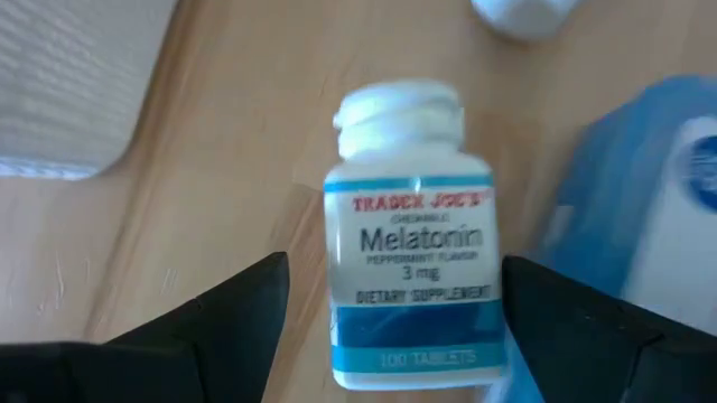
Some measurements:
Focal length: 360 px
Sweeping your gaze down the frame from its upper edge, which would you notice first, the blue first-aid kit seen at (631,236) or the white bottle seen at (417,312)?
Options: the blue first-aid kit | the white bottle
the blue first-aid kit
In pixel coordinates, is x of the blue first-aid kit minus x of the white bottle seen at (417,312) negative or positive?
Options: negative | positive
positive
If this image were projected onto a thin screen and watched from in front of the screen, would the white bottle seen at (417,312) appear to the right or left of the blue first-aid kit?
Options: right | left
left
Looking from the bottom of the picture upward, is the white bottle seen at (417,312) seen earlier than the blue first-aid kit?
Options: yes | no
yes
